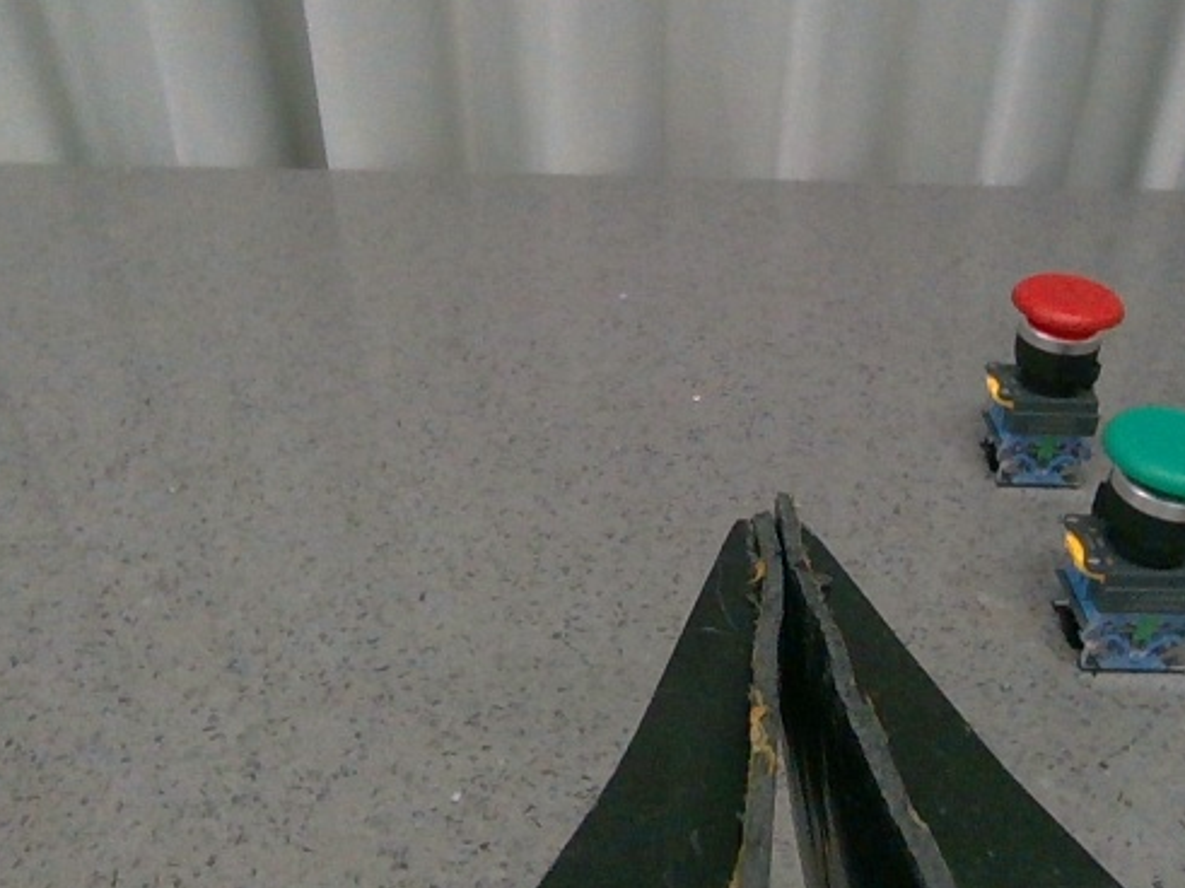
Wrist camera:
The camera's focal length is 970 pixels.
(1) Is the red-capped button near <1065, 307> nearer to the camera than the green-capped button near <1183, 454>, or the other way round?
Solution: the green-capped button
